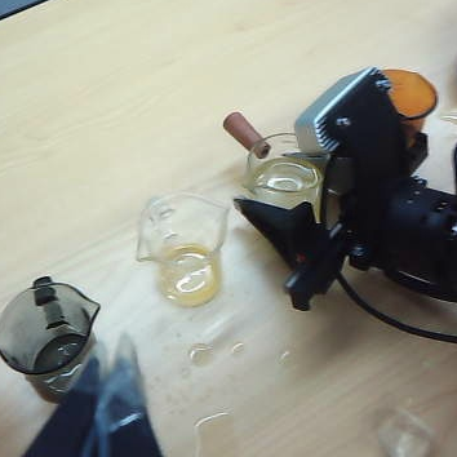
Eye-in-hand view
To center on the reddish-brown stub handle at pixel (x=235, y=124), the arm must translate right.
The lateral offset of the measuring cup at pixel (x=181, y=225) from the gripper fingertips is 2.2 centimetres right.
Along where the gripper points, the separation between its tips and the measuring cup at pixel (x=181, y=225) is 31.9 centimetres.
In the gripper's forward direction, the gap from the tips to the reddish-brown stub handle at pixel (x=235, y=124) measures 36.7 centimetres.
